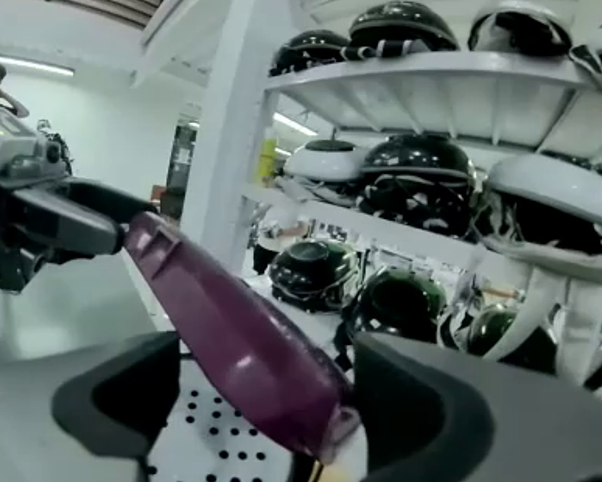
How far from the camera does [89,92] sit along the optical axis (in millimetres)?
2407

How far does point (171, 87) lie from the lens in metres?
3.302

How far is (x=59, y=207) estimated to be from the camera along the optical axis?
4.29 inches

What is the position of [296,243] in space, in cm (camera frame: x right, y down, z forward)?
(-2.0, 1.1, 105.8)

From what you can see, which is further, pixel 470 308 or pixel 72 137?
pixel 72 137

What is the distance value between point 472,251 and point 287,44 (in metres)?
0.823

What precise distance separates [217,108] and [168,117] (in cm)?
381.0

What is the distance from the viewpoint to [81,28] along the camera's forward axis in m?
1.396

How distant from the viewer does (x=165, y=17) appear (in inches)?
57.30

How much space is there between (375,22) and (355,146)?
0.376 meters

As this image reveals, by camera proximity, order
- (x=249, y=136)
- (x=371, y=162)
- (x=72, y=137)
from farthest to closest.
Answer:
(x=72, y=137) > (x=249, y=136) > (x=371, y=162)

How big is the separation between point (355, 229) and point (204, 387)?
0.467 m

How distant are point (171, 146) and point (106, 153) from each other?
119.6 cm

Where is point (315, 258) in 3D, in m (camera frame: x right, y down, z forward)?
(0.057, 0.072, 0.948)

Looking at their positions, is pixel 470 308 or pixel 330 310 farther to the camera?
pixel 330 310

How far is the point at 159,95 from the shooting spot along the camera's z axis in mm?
3219

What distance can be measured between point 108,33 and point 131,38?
31.0 centimetres

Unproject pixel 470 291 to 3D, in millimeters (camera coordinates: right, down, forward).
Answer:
(347, 108, 439)

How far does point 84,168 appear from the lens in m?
2.790

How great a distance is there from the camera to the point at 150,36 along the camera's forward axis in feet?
5.742

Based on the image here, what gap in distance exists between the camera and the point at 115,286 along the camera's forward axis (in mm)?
1796

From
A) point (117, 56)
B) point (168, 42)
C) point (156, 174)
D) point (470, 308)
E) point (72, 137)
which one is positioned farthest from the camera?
point (156, 174)
